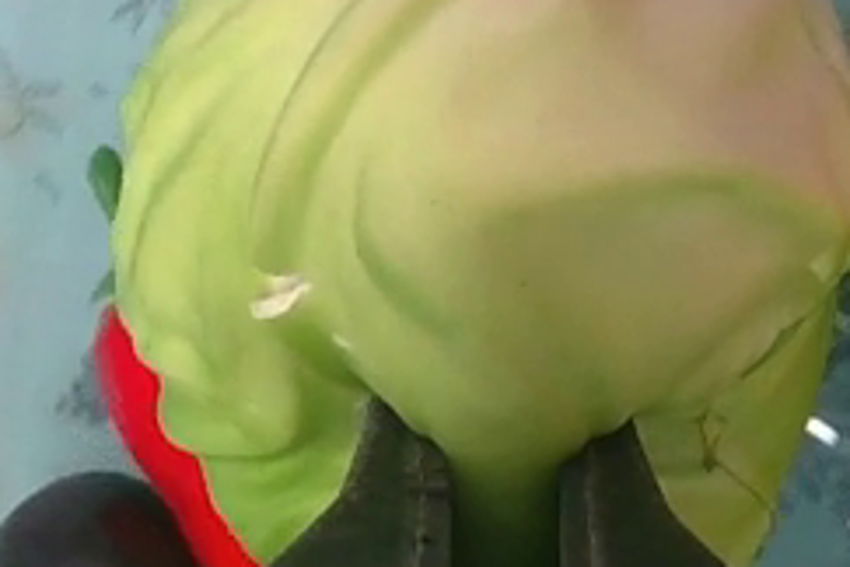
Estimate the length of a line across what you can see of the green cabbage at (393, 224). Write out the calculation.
Real span ≈ 7.8 cm
Edges: (123, 129), (822, 376)
Span in pixels = √((822 - 123)² + (376 - 129)²) = 741 px
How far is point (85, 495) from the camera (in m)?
0.219
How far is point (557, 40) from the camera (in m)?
0.122
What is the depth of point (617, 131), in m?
0.119
